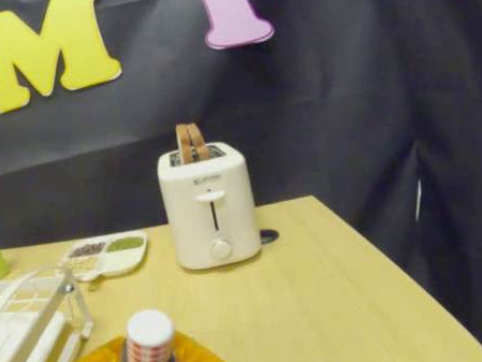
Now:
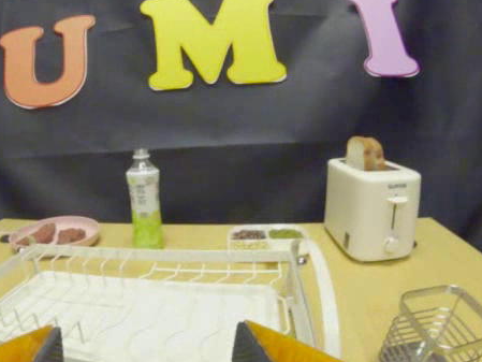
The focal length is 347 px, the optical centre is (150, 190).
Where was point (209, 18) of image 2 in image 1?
[36, 28]
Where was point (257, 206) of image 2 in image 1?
[121, 212]
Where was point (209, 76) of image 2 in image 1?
[45, 88]
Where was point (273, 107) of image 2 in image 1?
[114, 107]
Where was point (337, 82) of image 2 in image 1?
[178, 65]
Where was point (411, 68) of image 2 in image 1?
[264, 31]
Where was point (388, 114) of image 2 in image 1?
[249, 87]
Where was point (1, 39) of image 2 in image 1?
out of view
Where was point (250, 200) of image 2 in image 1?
[110, 210]
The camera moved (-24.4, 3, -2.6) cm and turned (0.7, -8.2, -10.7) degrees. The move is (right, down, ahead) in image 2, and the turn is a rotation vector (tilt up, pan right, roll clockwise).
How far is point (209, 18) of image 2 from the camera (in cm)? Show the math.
Same point in image 1: (36, 28)
Lens distortion: too large to triangulate
Estimated depth ≈ 79.6 cm
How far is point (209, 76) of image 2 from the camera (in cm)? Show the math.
Same point in image 1: (45, 88)
Lens distortion: too large to triangulate
Estimated depth ≈ 83.3 cm
